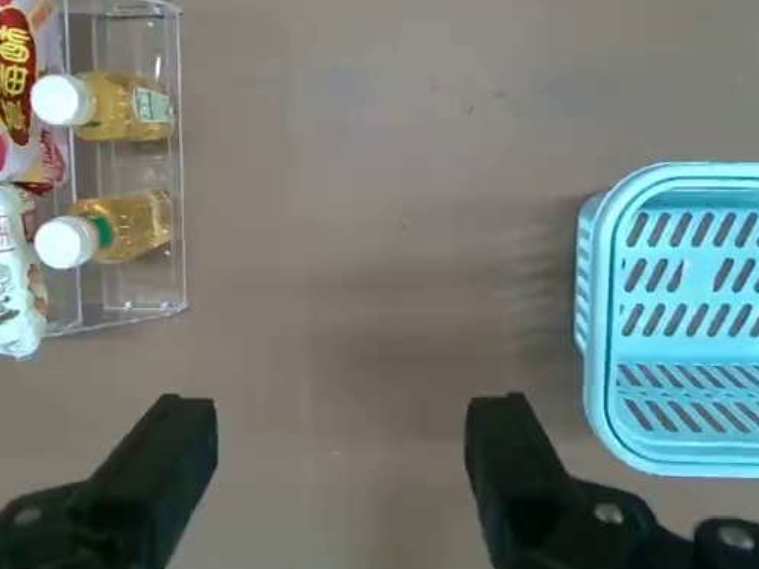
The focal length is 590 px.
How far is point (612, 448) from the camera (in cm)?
43.8
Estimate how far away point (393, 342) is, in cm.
61.9
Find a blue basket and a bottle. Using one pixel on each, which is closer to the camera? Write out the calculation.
Blue basket: at (720, 305), depth: about 59.7 cm
Bottle: at (107, 229), depth: about 49.8 cm
Comparison: 49.8 < 59.7
Closer: bottle
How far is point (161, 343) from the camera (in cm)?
63.0
